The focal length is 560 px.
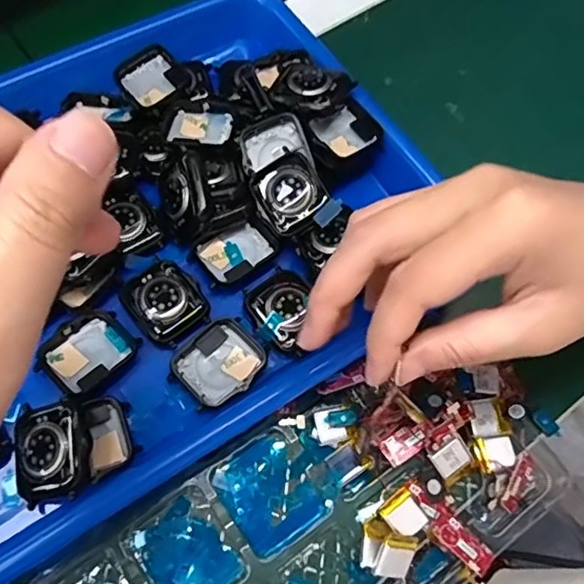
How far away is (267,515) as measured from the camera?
0.27 metres

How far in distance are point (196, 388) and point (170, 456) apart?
0.04m

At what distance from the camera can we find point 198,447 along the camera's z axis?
275 mm

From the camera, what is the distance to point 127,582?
256 millimetres

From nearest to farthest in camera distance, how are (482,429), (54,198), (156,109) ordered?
(54,198)
(482,429)
(156,109)

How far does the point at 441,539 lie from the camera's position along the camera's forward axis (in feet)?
0.87

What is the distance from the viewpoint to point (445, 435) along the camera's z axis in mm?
278

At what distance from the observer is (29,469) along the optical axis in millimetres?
248

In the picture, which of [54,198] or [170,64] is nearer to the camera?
[54,198]

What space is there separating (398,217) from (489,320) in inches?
2.04

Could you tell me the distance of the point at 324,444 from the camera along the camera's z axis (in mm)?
285

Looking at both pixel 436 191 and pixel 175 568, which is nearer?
pixel 436 191

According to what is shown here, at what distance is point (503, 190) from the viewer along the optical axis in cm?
19.5

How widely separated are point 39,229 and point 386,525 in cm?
22.4

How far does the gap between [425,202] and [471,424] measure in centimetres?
14.0

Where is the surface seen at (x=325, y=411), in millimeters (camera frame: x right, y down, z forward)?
(17, 61, 287)

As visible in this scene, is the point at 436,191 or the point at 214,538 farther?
the point at 214,538

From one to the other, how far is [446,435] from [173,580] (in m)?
0.15

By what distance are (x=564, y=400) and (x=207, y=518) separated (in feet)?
0.66

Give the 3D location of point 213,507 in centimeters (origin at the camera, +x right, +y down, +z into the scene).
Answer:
(-3.9, 10.6, 26.9)

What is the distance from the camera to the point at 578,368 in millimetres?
310

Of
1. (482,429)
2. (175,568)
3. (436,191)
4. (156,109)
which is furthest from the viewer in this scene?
(156,109)

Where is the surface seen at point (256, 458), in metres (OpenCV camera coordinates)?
(-0.018, 0.085, 0.281)
